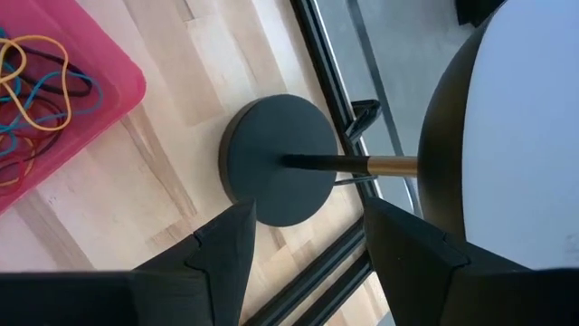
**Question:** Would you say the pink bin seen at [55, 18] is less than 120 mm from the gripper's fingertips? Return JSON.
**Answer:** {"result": false}

